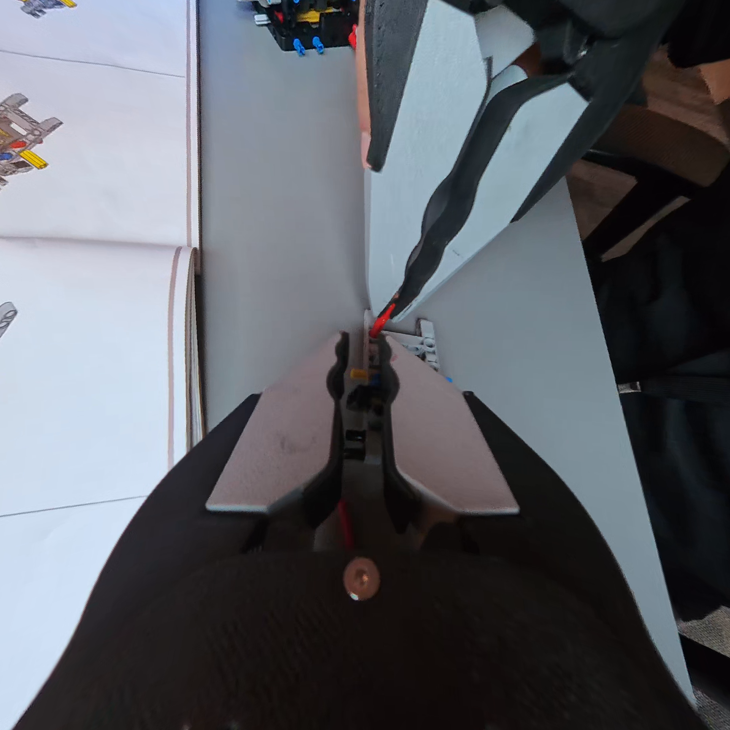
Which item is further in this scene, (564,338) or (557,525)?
(564,338)

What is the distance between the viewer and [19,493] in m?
0.115

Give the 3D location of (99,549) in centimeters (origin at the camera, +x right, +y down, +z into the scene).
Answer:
(-10.0, 7.0, 11.6)

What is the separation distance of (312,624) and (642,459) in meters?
0.285

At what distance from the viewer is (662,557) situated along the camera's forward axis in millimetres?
237

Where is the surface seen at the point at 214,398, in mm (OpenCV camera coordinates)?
(-72, 16, 147)

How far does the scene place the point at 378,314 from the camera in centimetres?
14.8

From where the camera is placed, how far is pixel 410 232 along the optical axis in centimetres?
11.7

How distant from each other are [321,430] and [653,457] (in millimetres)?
267

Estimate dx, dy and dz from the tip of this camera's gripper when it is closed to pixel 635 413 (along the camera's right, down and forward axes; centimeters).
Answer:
(20.6, 5.1, 8.0)

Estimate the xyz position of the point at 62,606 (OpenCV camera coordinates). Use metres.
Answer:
(-0.108, 0.086, 0.109)

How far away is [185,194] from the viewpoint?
171 mm

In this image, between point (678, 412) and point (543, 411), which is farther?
point (678, 412)

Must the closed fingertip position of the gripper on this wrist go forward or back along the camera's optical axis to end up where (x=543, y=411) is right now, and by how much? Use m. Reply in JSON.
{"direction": "forward", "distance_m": 0.036}

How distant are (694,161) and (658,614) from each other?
46.9 cm

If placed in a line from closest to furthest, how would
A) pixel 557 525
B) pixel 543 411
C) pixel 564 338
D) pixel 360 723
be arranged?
pixel 360 723 → pixel 557 525 → pixel 543 411 → pixel 564 338

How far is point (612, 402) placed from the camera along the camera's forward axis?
20.3 cm

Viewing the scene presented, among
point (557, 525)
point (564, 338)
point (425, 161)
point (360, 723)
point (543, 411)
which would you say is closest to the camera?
point (360, 723)

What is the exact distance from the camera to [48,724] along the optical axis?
0.039 metres

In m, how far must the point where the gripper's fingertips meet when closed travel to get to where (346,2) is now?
0.270

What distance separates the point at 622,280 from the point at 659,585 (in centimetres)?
22.6

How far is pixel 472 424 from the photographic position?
0.085 metres

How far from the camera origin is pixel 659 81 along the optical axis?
1896 millimetres

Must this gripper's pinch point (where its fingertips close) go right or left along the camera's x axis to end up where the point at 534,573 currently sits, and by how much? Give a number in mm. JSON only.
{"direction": "right", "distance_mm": 30}

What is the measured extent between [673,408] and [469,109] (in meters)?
0.243

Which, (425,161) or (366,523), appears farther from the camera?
(366,523)

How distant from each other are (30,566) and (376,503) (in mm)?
132
